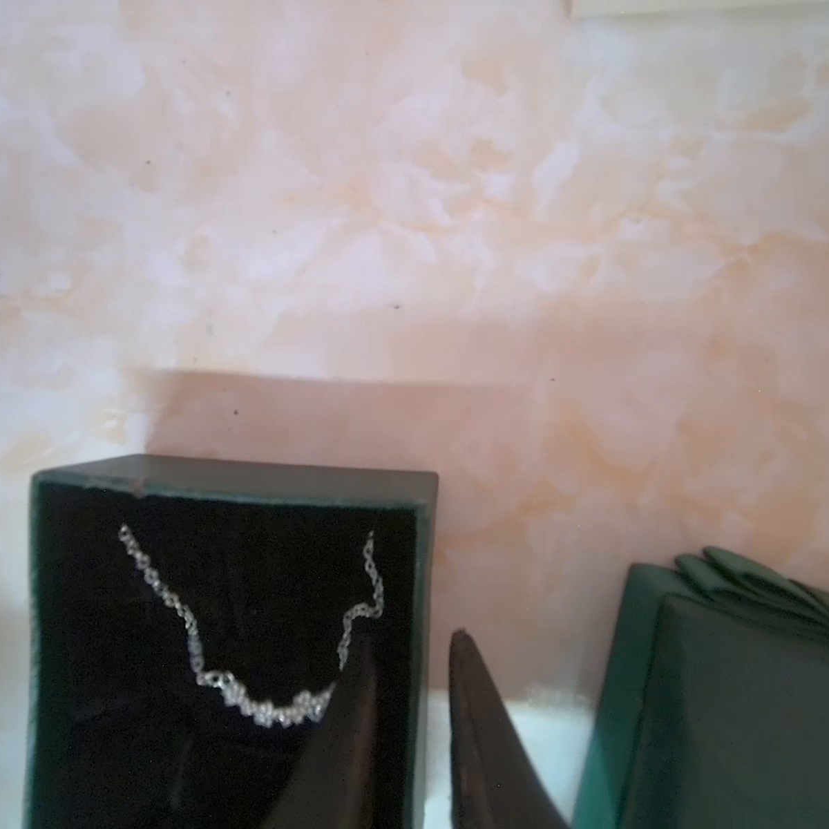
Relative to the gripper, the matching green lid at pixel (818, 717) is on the right.
